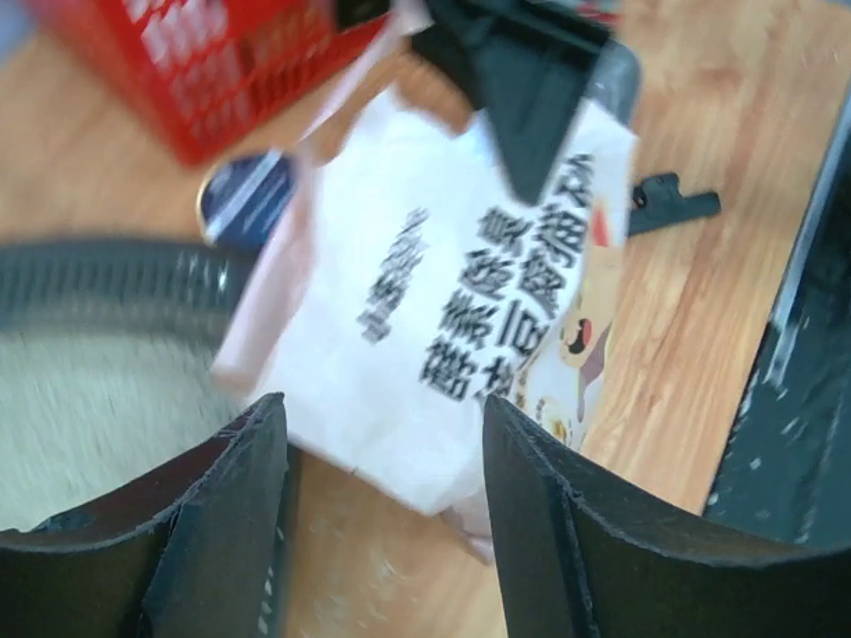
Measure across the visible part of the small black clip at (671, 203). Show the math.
Actual size ≈ 4.3 cm
Edges: (664, 174), (676, 223)
Apparent size = sqrt((676 - 664)^2 + (223 - 174)^2) = 50 px
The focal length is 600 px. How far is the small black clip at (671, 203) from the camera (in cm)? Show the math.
Distance from the camera = focal length * actual size / apparent size = 600 * 4.3 / 50 = 51.6 cm
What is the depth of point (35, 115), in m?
0.526
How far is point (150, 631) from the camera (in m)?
0.064
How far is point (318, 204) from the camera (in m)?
0.255
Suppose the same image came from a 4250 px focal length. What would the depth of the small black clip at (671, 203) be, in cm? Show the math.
Distance from the camera = focal length * actual size / apparent size = 4250 * 4.3 / 50 = 365.5 cm
